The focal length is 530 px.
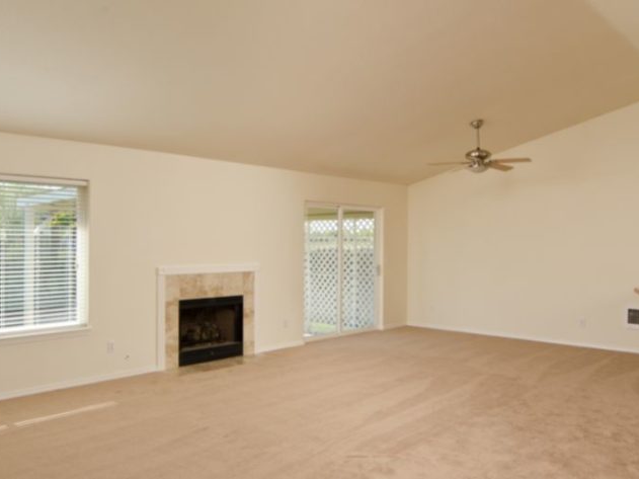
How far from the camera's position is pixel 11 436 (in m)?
3.52

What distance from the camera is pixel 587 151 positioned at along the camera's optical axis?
6.31 metres

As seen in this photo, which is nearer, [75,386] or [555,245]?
[75,386]

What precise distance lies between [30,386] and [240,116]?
112 inches

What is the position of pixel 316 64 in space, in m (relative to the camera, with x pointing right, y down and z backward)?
(-0.02, -1.30, -3.94)

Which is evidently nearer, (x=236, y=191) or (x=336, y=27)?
(x=336, y=27)

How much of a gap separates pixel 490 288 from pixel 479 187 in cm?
139

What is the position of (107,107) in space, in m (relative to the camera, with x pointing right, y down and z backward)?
(-1.61, -1.00, -4.11)

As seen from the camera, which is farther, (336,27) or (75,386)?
(75,386)

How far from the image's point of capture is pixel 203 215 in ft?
18.3

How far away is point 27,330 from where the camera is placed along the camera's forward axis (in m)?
4.48

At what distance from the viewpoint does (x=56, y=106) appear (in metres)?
3.96

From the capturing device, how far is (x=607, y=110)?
19.9ft

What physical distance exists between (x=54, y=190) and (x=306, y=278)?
3.14 metres

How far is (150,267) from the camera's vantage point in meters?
5.17

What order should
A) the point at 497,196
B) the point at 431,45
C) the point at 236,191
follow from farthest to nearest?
the point at 497,196 > the point at 236,191 > the point at 431,45

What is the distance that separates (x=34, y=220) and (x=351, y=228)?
3.96m

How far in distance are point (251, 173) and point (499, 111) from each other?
278 centimetres

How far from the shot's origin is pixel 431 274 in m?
7.81

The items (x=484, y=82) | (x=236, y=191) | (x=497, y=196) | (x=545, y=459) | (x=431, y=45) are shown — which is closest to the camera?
(x=545, y=459)

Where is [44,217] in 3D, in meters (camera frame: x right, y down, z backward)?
(-2.36, -0.19, -4.65)

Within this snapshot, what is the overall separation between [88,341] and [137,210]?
1262mm

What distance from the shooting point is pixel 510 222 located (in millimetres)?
6953
